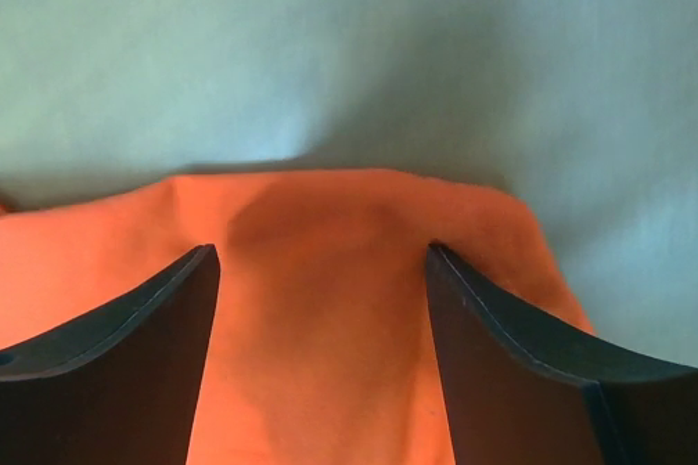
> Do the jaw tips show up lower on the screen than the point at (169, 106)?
Yes.
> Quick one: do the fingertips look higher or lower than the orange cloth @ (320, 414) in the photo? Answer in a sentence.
The fingertips are higher in the photo.
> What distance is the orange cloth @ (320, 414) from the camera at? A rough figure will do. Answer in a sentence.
In this image, the depth of the orange cloth is roughly 161 mm.
